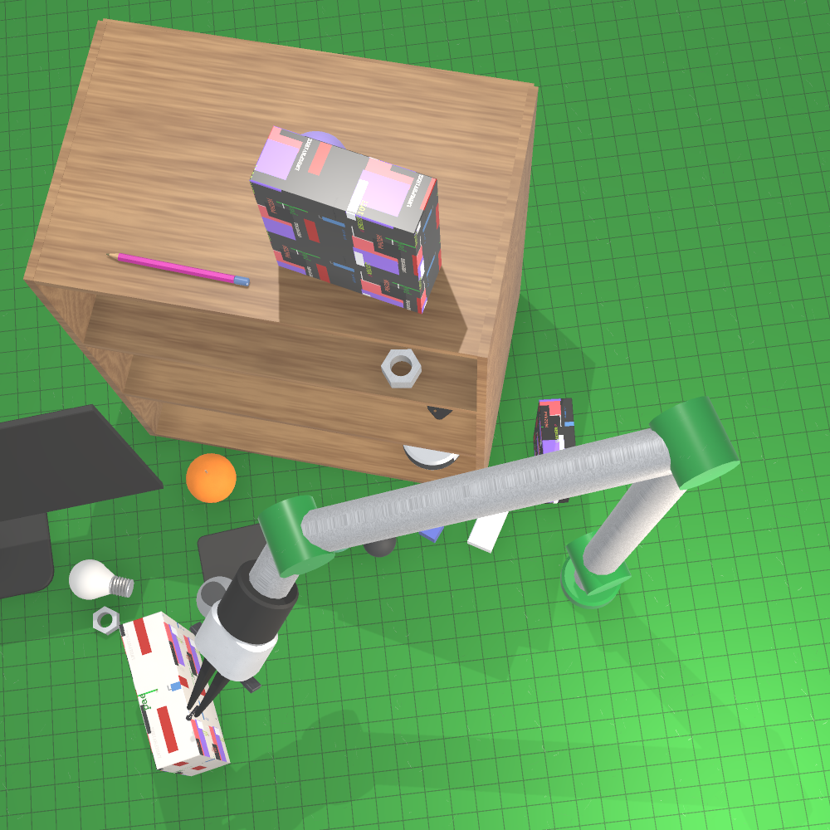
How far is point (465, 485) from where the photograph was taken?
1.35m

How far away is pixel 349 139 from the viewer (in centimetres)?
143.9

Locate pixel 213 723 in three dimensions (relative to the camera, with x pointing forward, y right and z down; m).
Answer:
(1.801, -0.259, 0.396)

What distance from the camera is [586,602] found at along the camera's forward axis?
1841mm

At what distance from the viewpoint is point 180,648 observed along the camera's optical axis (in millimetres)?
1732

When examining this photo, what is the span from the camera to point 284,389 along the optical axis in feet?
5.79

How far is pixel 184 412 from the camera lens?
1.96 metres

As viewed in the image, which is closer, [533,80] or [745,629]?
[745,629]

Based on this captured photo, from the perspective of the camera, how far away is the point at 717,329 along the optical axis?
197.7 centimetres

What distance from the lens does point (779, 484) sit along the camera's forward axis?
1.91 meters

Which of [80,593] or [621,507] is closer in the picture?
[621,507]

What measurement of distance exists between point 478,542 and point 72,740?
1.959ft

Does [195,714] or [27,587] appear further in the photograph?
[27,587]

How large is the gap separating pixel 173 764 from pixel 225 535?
37.1 centimetres

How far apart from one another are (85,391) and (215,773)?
22.23 inches

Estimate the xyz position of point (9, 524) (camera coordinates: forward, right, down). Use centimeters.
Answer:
(192.6, -55.7, 15.0)

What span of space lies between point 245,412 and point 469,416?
0.922 feet
